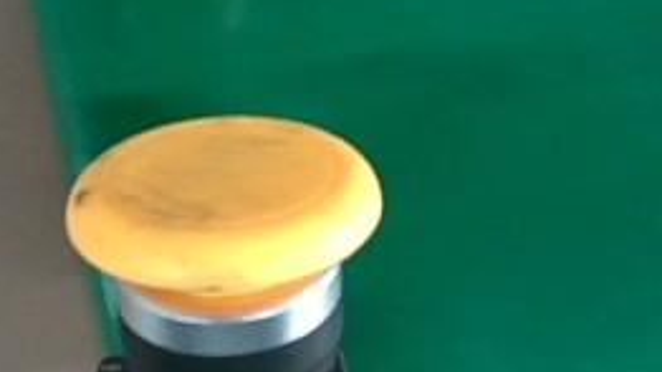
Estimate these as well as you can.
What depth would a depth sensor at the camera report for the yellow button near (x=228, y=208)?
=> 11.6 centimetres.
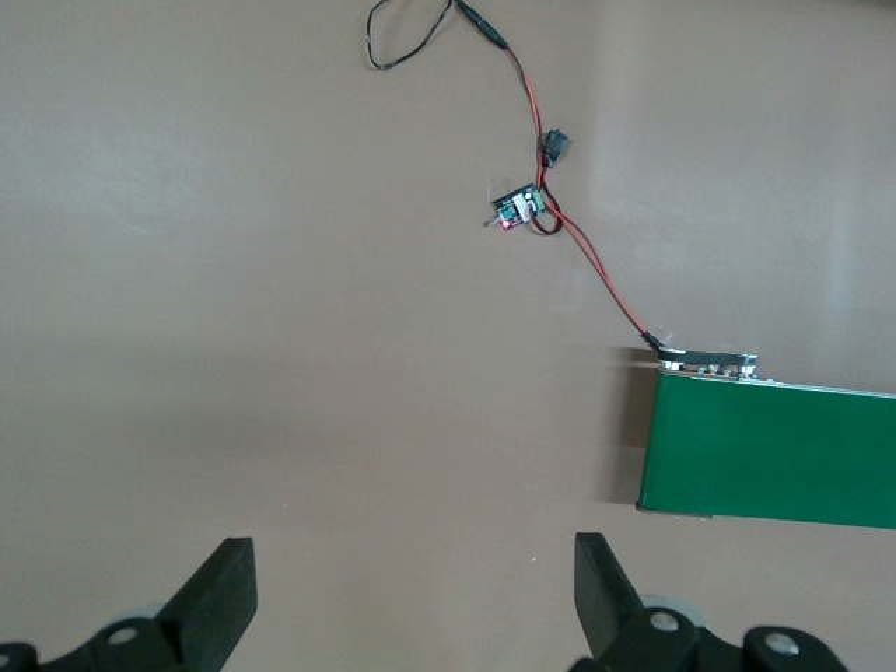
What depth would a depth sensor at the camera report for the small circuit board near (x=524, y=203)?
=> 59.3 centimetres.
